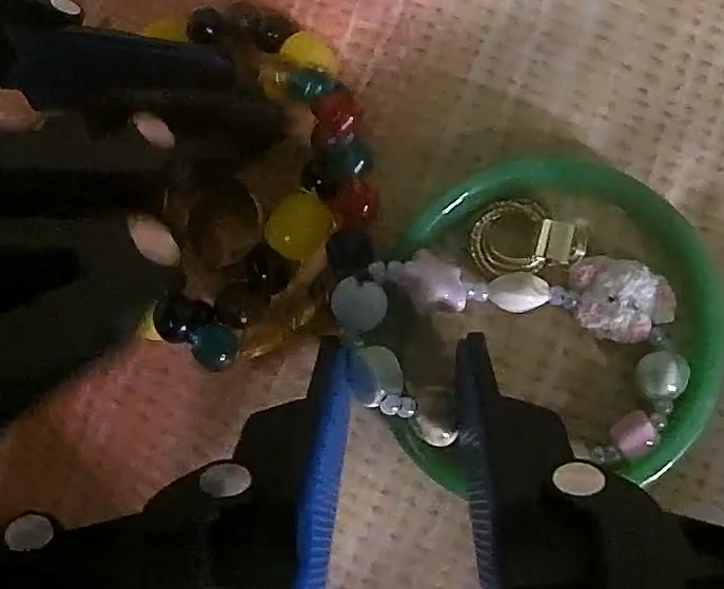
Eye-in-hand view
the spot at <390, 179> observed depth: 13.9 centimetres.
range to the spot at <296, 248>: 13.5 centimetres.
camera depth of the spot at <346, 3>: 14.4 centimetres.
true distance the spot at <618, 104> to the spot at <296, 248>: 7.7 centimetres.
